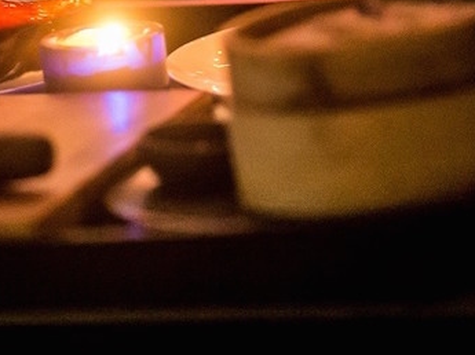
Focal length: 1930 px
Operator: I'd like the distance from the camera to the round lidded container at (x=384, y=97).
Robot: Maybe 76.7 cm.
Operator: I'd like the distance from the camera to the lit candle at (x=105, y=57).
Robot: Maybe 109.2 cm.
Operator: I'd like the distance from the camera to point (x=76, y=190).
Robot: Maybe 86.4 cm.
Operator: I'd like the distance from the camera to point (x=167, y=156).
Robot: Maybe 85.4 cm.
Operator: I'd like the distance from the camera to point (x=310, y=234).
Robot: Maybe 79.1 cm.
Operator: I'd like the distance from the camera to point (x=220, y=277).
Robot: Maybe 79.8 cm.
